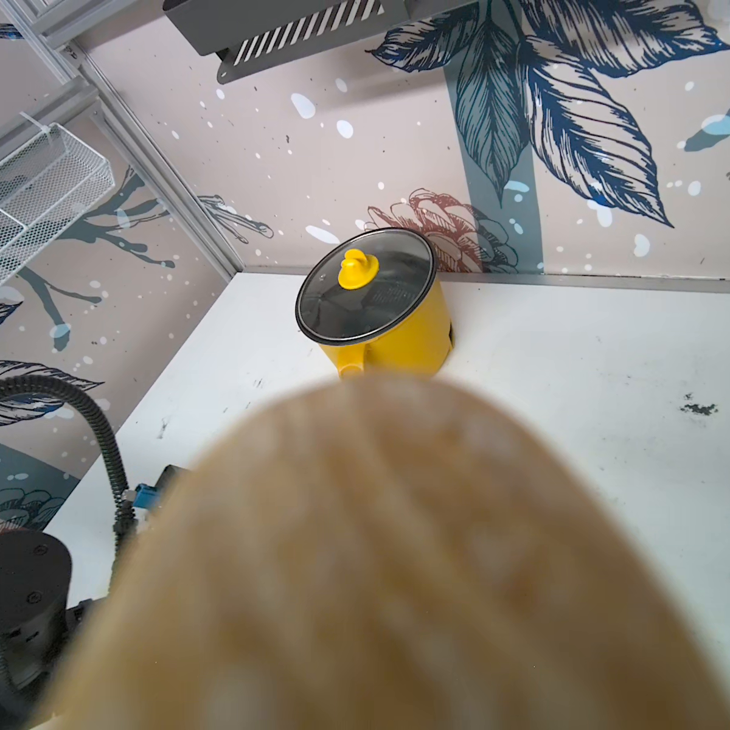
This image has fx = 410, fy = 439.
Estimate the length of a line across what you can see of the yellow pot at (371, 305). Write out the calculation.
Physical span ≈ 17.4 cm
Opposite edges: (296, 303), (444, 301)
Span in the image = √((444 − 296)² + (303 − 301)²) = 148 px
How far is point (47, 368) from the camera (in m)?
0.649
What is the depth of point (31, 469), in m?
0.648
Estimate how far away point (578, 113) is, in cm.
41.6
